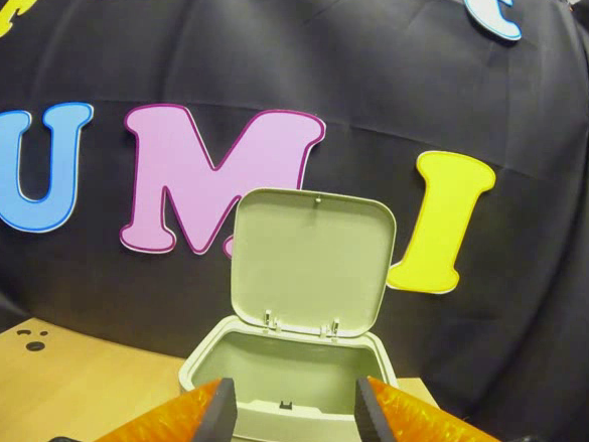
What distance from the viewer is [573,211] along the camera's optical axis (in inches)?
21.17

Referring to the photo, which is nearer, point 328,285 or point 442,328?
point 328,285

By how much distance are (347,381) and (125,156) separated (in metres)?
0.562

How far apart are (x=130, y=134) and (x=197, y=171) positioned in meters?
0.155

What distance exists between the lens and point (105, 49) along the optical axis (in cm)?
46.4

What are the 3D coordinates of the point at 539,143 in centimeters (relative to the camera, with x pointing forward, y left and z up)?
(51.1, -50.3, 19.8)

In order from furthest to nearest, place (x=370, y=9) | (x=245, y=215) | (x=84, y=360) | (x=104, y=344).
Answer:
1. (x=104, y=344)
2. (x=84, y=360)
3. (x=370, y=9)
4. (x=245, y=215)

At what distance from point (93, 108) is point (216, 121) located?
25.6 centimetres

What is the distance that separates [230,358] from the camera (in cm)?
40.5

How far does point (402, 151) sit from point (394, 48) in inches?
8.71

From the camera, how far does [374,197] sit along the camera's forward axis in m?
0.540

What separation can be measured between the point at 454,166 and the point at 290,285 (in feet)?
1.224

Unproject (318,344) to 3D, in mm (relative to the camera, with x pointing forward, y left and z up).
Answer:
(402, -32, -186)

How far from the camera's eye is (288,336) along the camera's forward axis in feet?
1.303

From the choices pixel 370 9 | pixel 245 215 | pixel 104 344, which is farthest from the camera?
pixel 104 344

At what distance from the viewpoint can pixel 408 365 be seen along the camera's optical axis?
2.206ft

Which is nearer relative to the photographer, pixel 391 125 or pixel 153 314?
pixel 391 125

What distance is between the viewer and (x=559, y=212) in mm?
540

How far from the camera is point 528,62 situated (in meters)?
0.482

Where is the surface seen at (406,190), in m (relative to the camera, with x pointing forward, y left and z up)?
(0.537, -0.193, 0.062)

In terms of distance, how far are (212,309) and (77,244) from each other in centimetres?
33.2

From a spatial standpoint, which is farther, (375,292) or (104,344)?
(104,344)

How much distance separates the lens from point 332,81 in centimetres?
49.8
